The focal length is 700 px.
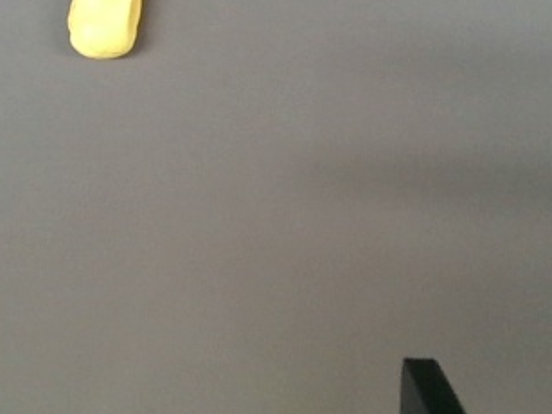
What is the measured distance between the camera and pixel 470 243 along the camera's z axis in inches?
25.53

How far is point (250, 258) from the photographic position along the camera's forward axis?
651mm

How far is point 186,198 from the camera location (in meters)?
0.631

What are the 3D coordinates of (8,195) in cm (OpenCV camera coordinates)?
(-24.6, -1.1, 62.9)

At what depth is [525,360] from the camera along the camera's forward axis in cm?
68.8

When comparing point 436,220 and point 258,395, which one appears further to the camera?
point 258,395

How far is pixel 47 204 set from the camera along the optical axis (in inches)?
24.88

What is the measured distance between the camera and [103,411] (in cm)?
70.6

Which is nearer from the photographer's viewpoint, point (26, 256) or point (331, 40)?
point (331, 40)

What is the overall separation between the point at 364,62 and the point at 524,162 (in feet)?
0.555

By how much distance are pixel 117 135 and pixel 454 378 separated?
1.292 feet

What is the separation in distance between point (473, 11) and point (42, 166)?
1.312 feet

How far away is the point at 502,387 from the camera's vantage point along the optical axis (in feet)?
2.290

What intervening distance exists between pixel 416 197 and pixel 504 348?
176 millimetres

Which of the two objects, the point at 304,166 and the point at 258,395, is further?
the point at 258,395

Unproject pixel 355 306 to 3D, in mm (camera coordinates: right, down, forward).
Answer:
(73, 92, 668)

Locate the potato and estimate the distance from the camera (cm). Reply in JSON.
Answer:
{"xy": [105, 0], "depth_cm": 52.4}

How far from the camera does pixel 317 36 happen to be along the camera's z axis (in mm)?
584
